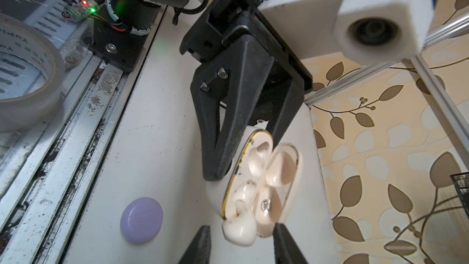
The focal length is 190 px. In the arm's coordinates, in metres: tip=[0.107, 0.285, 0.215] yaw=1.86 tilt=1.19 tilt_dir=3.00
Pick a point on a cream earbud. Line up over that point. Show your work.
Cream earbud: at (238, 227)
Spot straight below the gripper: (240, 235)
Error right in the image ~ -0.002 m
Error up in the image ~ 0.003 m
Image right, in the arm's axes = (cos(yaw), sin(yaw)) = (cos(1.86), sin(1.86)) = (-0.285, 0.958)
Image up, in the arm's axes = (-sin(yaw), cos(yaw)) = (-0.958, -0.285)
Move = error right * image right + error up * image up = -0.002 * (-0.285, 0.958) + 0.003 * (-0.958, -0.285) = (-0.002, -0.003) m
Goal = tip + move = (0.107, 0.285) + (-0.002, -0.003) = (0.105, 0.282) m
Distance to move = sqrt((-0.002)**2 + (-0.003)**2) = 0.004 m
Lined up before moving (within 0.02 m)? 0.004 < 0.02, so yes
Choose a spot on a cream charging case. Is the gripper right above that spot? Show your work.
Cream charging case: at (251, 197)
Spot straight below the gripper: (240, 235)
Error right in the image ~ 0.009 m
Error up in the image ~ 0.018 m
Image right, in the arm's axes = (cos(yaw), sin(yaw)) = (cos(1.86), sin(1.86)) = (-0.285, 0.958)
Image up, in the arm's axes = (-sin(yaw), cos(yaw)) = (-0.958, -0.285)
Move = error right * image right + error up * image up = 0.009 * (-0.285, 0.958) + 0.018 * (-0.958, -0.285) = (-0.020, 0.003) m
Goal = tip + move = (0.107, 0.285) + (-0.020, 0.003) = (0.087, 0.288) m
Distance to move = sqrt((-0.020)**2 + 0.003**2) = 0.02022 m
Lined up (within 0.02 m)? 0.02022 >= 0.02, so no
